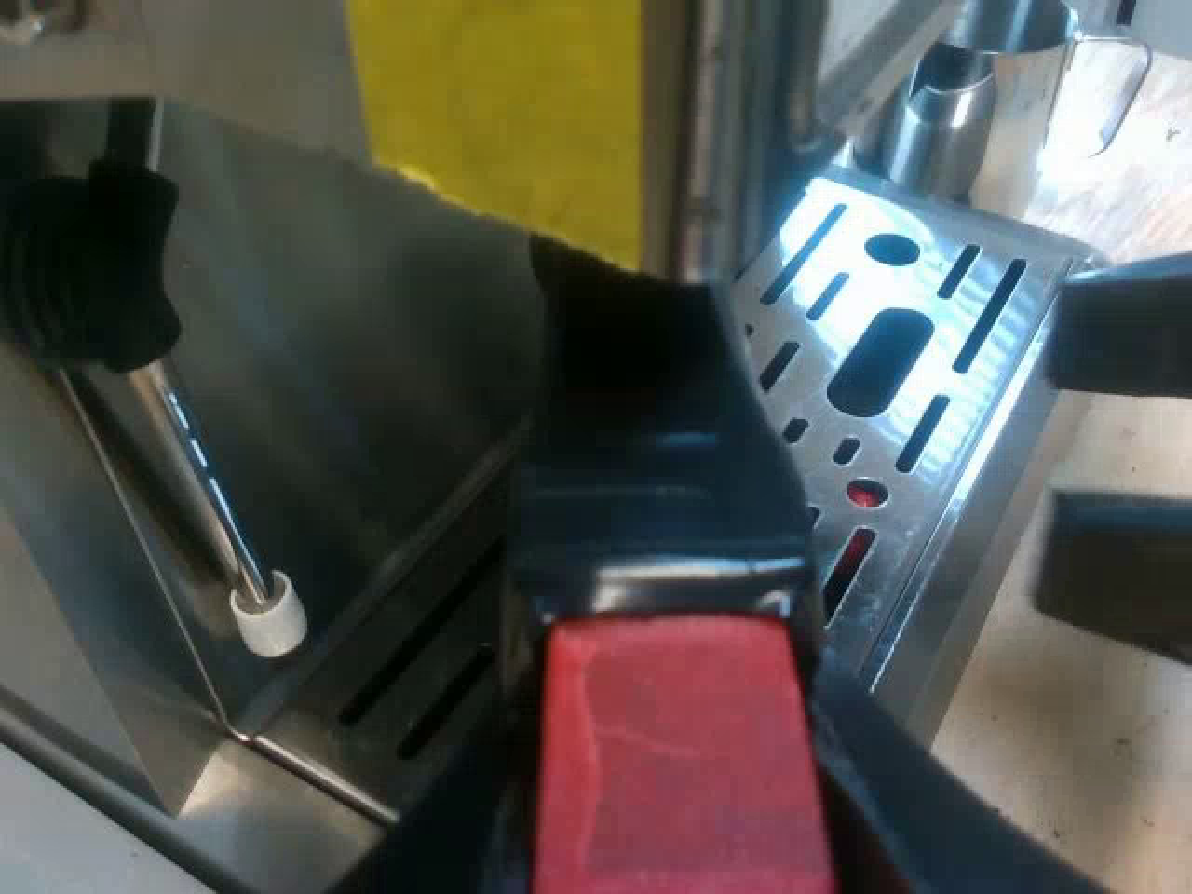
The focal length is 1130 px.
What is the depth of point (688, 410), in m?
0.102
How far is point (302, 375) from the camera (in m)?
0.229
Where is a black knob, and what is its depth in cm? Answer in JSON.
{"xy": [94, 261], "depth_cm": 16.2}
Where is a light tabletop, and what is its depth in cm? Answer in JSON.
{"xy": [1099, 744], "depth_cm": 31.8}
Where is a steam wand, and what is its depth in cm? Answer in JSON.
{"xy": [196, 485], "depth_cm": 20.6}
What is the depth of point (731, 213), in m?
0.082
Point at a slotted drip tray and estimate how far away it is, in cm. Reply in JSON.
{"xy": [969, 373], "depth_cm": 34.2}
